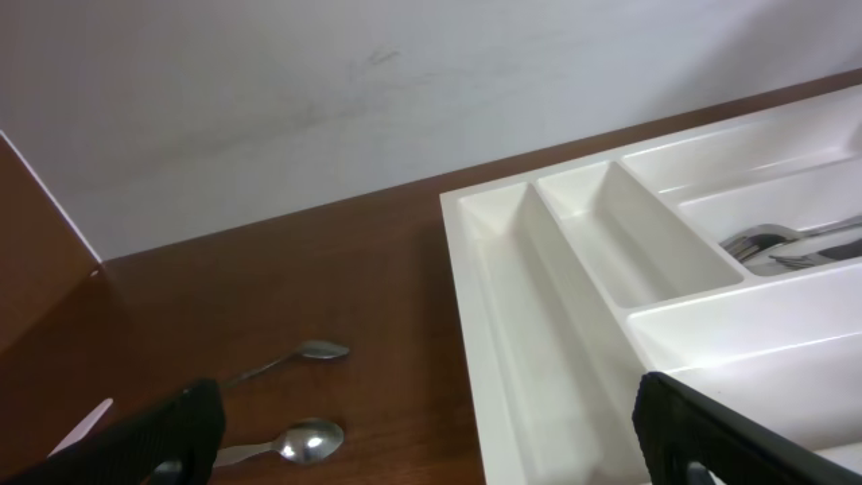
Imagine someone sliding the spoon @ (310, 442) over to the white container @ (606, 294). Right or left, in the image? right
On the screen, which way vertically is the white container @ (606, 294) from the spoon @ (310, 442)? Up or down? up
